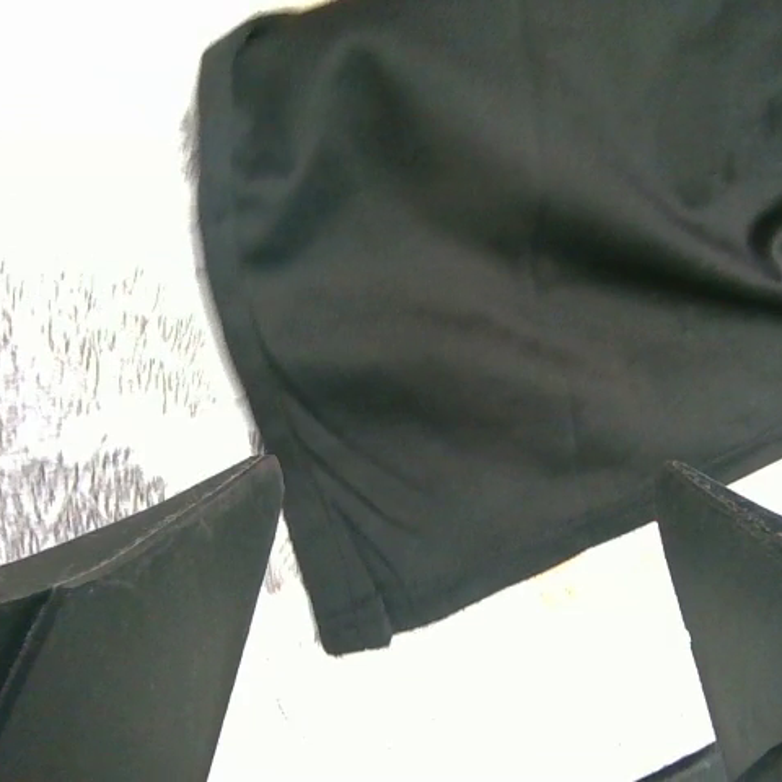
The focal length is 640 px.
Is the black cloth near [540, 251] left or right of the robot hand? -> Easy: right.
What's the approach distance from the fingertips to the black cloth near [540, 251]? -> Around 9.6 centimeters to go.
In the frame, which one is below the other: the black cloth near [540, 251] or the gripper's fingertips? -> The gripper's fingertips appear below the black cloth near [540, 251] in the frame.
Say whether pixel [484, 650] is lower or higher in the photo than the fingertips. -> Pixel [484, 650] is lower in the photo.
